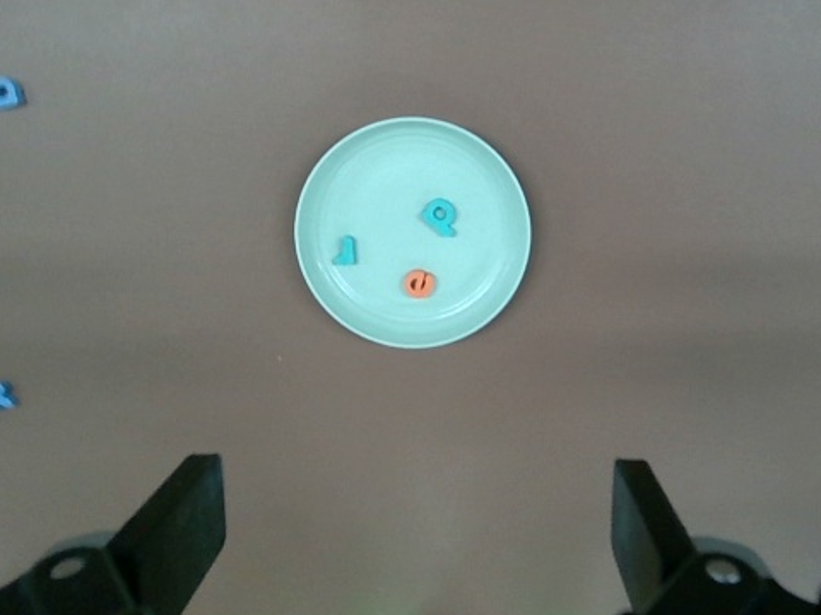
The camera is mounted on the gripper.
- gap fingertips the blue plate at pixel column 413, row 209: 41.8 cm
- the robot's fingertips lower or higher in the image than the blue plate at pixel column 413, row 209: lower
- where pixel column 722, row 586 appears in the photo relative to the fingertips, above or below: below
